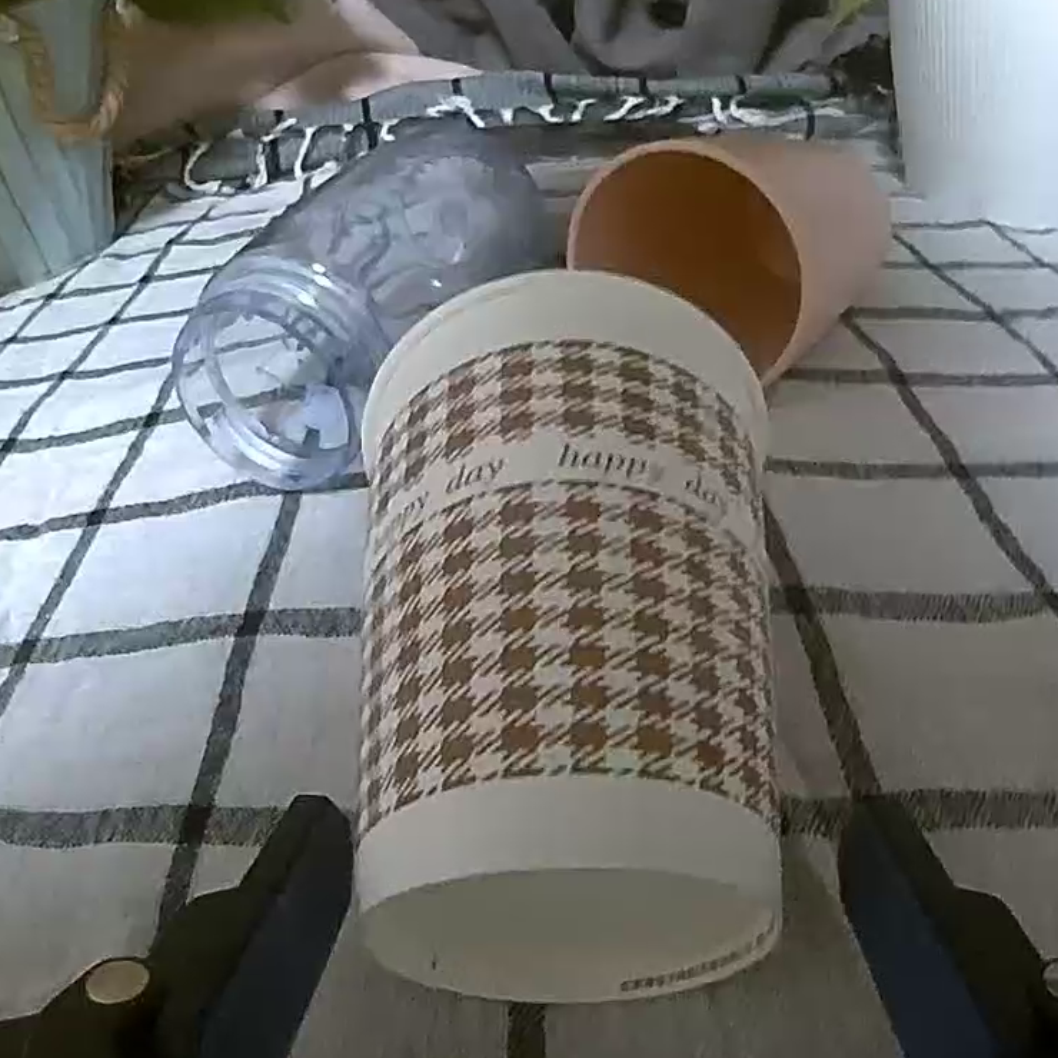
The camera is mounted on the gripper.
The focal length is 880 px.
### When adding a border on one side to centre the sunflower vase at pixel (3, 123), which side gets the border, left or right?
left

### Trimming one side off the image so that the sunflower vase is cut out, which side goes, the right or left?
left

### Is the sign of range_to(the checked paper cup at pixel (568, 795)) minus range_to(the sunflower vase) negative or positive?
negative

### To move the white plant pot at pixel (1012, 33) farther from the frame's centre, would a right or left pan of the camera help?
left

